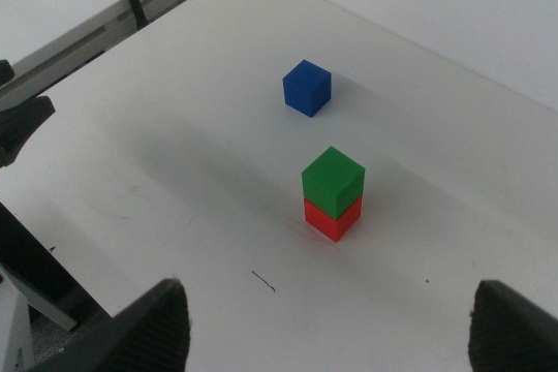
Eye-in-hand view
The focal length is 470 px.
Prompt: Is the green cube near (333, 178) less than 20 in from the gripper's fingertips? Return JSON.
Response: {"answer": true}

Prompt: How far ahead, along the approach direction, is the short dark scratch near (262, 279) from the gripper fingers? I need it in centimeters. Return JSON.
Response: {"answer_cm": 36.9}

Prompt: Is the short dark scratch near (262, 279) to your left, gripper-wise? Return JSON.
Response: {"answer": true}

